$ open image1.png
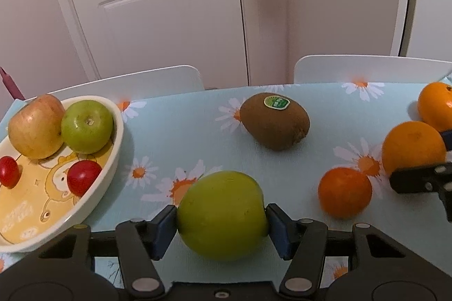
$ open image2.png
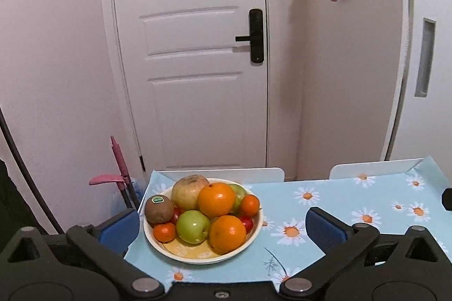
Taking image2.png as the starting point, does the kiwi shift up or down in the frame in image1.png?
up
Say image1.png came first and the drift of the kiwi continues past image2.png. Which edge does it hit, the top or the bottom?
the bottom
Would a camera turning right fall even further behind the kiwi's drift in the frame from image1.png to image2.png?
yes
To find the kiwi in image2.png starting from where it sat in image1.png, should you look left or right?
left
